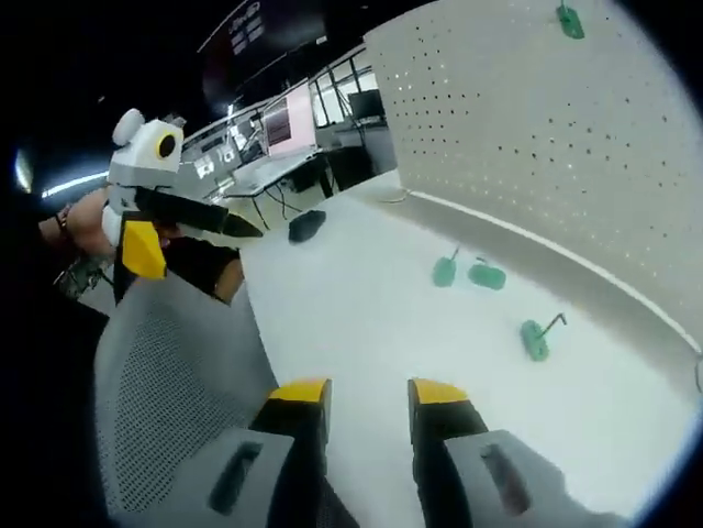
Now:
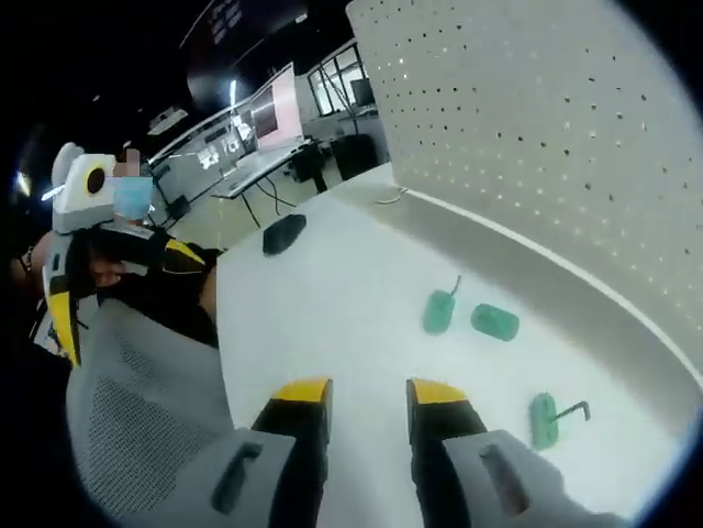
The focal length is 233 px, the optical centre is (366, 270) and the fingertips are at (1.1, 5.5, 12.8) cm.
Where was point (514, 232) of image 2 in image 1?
[506, 222]
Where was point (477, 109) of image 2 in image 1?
[471, 121]
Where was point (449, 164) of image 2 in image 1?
[448, 169]
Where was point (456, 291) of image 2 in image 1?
[456, 256]
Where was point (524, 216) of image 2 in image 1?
[515, 210]
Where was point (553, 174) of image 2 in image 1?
[539, 177]
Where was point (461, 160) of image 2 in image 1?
[458, 165]
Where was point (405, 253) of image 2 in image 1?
[415, 236]
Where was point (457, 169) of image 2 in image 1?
[455, 174]
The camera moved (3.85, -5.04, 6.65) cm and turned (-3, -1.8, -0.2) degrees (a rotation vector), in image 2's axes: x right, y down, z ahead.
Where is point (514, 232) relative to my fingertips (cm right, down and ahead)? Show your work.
In image 1: (506, 222)
Lens distortion: too large to triangulate
Depth by eye ≈ 24.1 cm
Right of the camera ≈ 18.2 cm
Down from the camera ≈ -4.6 cm
From the fingertips = (right, down, depth) − fingertips = (18.2, -4.6, 24.1) − (1.1, 5.5, 12.8) = (17.1, -10.1, 11.3) cm
Between the fingers? no
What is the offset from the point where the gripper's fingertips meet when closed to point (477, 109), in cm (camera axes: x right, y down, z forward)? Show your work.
In image 1: (471, 121)
Lens distortion: too large to triangulate
Depth by eye ≈ 18.5 cm
Right of the camera ≈ 11.9 cm
Down from the camera ≈ -17.3 cm
From the fingertips = (right, down, depth) − fingertips = (11.9, -17.3, 18.5) − (1.1, 5.5, 12.8) = (10.8, -22.8, 5.7) cm
Between the fingers? no
